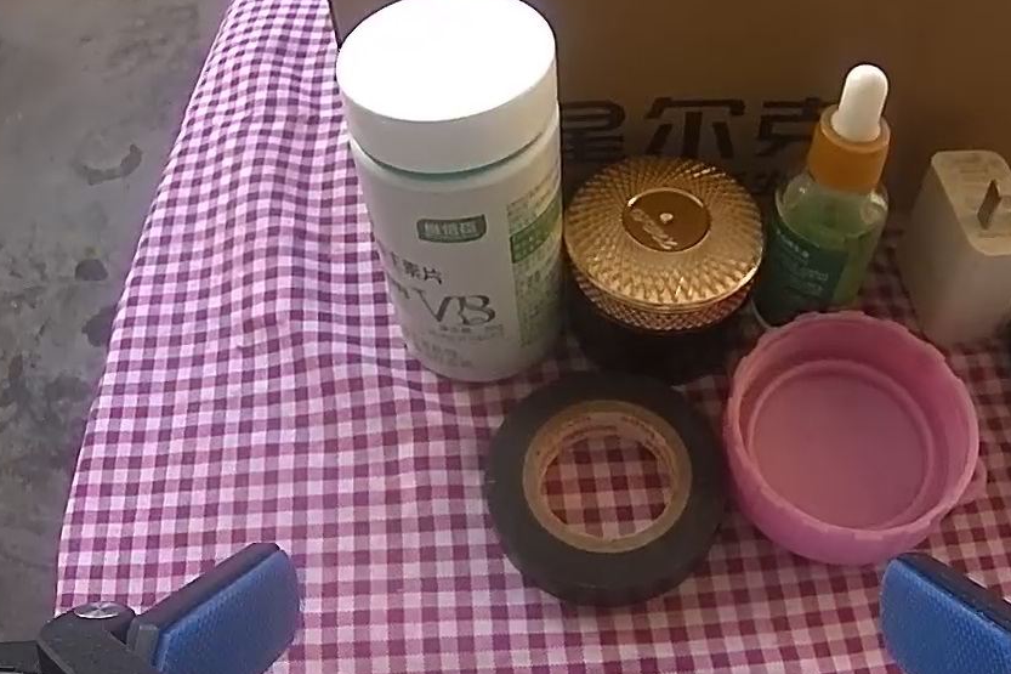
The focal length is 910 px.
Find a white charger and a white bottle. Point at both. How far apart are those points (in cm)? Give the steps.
White charger: at (973, 241), depth: about 24.0 cm
White bottle: at (448, 81), depth: about 18.8 cm
Offset across the image: about 14.1 cm
Depth offset = 24.0 - 18.8 = 5.2 cm
Distance = sqrt(offset across the image^2 + depth offset^2) = sqrt(14.1^2 + 5.2^2) = 15.0 cm
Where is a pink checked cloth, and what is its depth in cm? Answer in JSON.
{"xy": [266, 405], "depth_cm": 26.0}
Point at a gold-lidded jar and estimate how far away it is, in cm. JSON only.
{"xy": [663, 236], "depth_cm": 24.1}
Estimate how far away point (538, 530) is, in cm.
22.6
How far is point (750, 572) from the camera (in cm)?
23.2
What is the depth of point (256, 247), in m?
0.287
